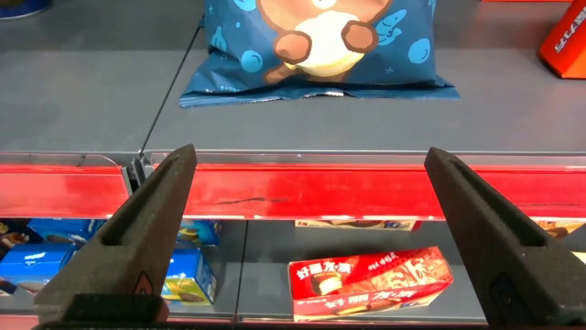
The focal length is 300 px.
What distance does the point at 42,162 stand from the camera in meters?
0.20

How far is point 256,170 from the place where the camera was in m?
0.19

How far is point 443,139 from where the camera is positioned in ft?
0.65

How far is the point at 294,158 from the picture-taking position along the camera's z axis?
0.19m

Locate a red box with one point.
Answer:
[366,280]

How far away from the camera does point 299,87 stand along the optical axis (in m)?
0.23

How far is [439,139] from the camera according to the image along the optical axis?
199 millimetres

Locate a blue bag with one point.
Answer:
[311, 46]
